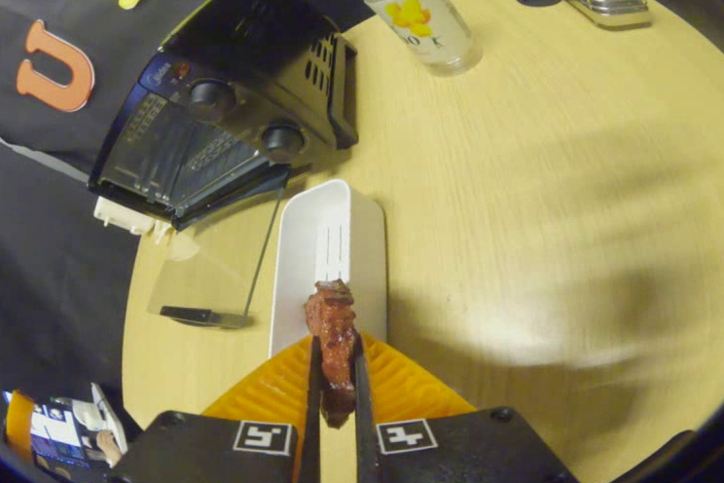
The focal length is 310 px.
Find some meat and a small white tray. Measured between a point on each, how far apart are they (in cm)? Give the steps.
Meat: at (335, 344), depth ≈ 11.5 cm
Small white tray: at (331, 235), depth ≈ 23.9 cm
Offset across the image ≈ 4.2 cm
Depth offset = 23.9 - 11.5 = 12.4 cm
Total distance = √(offset across the image² + depth offset²) = √(4.2² + 12.4²) = 13.1 cm
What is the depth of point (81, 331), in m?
0.814
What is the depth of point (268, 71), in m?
0.203
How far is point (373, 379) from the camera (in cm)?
9.9
